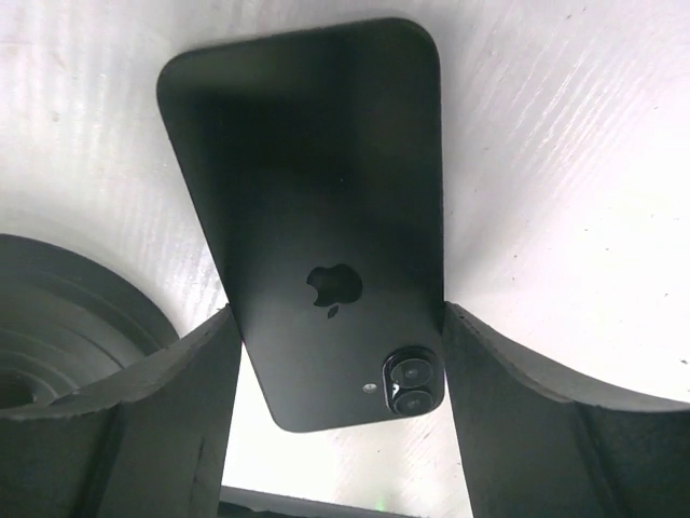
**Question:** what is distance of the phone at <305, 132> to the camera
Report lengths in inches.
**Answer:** About 4.3 in from the camera.

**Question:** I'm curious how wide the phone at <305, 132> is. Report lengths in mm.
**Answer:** I'd say 72 mm.

